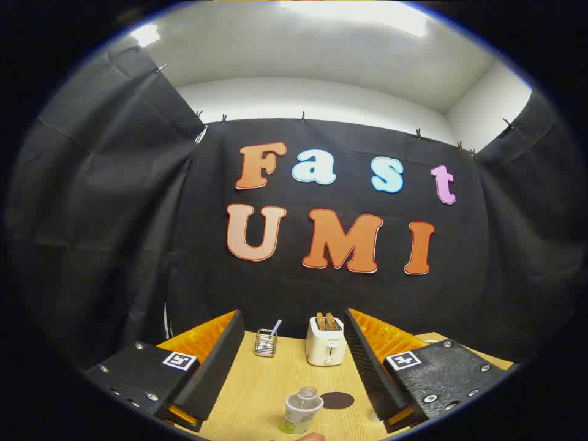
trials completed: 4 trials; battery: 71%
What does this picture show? It shows a two-fingered gripper over a wooden table with a toaster and a few small items, in front of a black curtain decorated with letters.
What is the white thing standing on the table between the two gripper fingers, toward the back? A toaster with bread slices
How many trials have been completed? 4 trials
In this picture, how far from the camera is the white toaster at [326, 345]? 19.4 inches.
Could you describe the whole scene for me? A gripper with two black and orange fingers reaches over a light wooden table, seen through a wide fisheye lens. On the table are a white toaster with bread in it, a small metal wire holder, a clear cup-like container and a dark round disc. Behind it hangs a black cloth with colourful letters spelling "Fast UMI".
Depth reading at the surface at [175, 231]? 34.3 inches.
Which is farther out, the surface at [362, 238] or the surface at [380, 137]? The surface at [380, 137].
